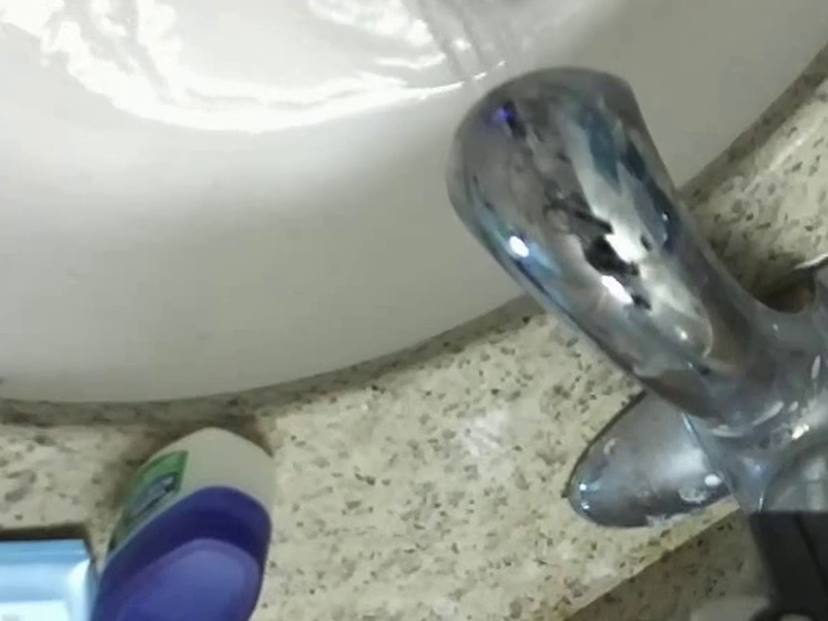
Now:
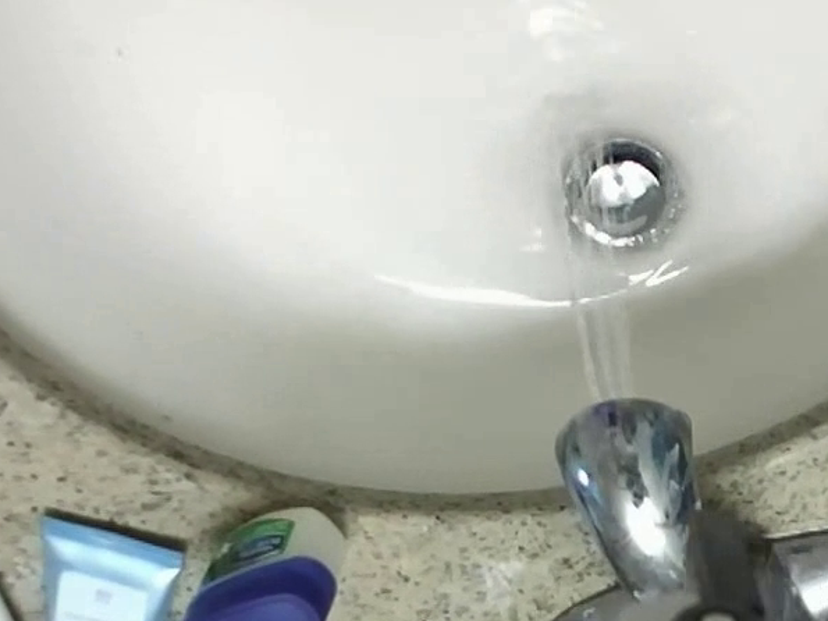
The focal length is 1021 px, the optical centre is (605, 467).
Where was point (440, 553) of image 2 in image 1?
[397, 433]
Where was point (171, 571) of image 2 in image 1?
[80, 566]
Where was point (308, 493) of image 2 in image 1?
[203, 413]
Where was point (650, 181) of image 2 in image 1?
out of view
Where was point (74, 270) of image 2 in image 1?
out of view
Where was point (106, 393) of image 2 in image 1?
out of view
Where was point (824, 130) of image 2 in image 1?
out of view
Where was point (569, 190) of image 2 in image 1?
out of view
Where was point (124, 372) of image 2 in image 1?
out of view
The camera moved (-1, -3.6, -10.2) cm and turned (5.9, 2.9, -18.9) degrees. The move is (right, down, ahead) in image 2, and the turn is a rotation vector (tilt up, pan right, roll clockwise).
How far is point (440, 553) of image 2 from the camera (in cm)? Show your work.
Match in image 1: (397, 433)
Lens distortion: small
Without the rotation = (397, 433) rotated by (-5.9, -2.9, 18.9) degrees = (349, 462)
Disparity in x = 349 − 440 = -91 px
Pixels from centre = 349 − 605 = -256 px
Depth = (focal length × move right − pixels from centre × move ahead) / disparity = (1021 × (-1) − (-256) × (-10.2)) / (-91) = (-1021 − 2611.2) / (-91) = -3632.2 / (-91) = 39.9 cm
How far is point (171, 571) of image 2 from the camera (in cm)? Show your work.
Match in image 1: (80, 566)
Lens distortion: small
Without the rotation = (80, 566) rotated by (-5.9, -2.9, 18.9) degrees = (-12, 484)
Disparity in x = -12 − 171 = -183 px
Pixels from centre = -12 − 605 = -617 px
Depth = (focal length × move right − pixels from centre × move ahead) / disparity = (1021 × (-1) − (-617) × (-10.2)) / (-183) = (-1021 − 6293.4) / (-183) = -7314.4 / (-183) = 40.0 cm
